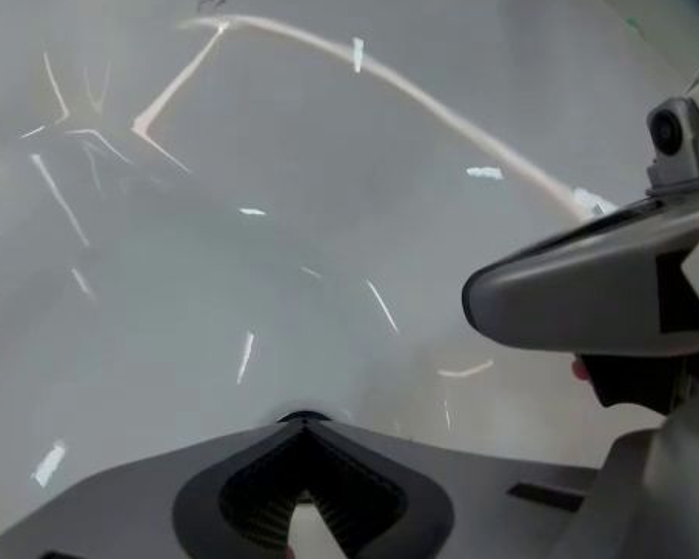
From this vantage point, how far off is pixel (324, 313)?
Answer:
19.0 cm
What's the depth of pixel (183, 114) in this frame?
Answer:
18.8 cm
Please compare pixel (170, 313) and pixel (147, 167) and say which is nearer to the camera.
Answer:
pixel (170, 313)
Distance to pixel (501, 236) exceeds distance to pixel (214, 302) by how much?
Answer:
3.0 cm
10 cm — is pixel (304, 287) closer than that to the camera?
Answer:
no
